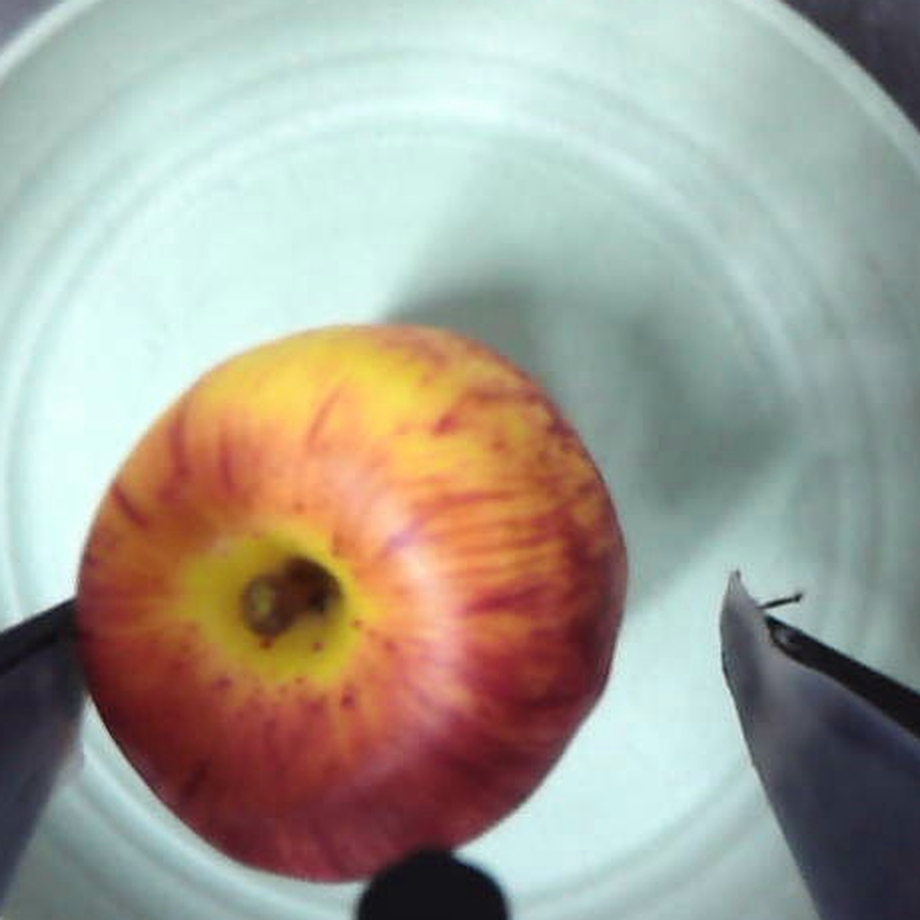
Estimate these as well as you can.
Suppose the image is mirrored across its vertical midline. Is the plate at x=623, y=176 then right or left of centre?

left

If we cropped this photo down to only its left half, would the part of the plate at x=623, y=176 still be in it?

no

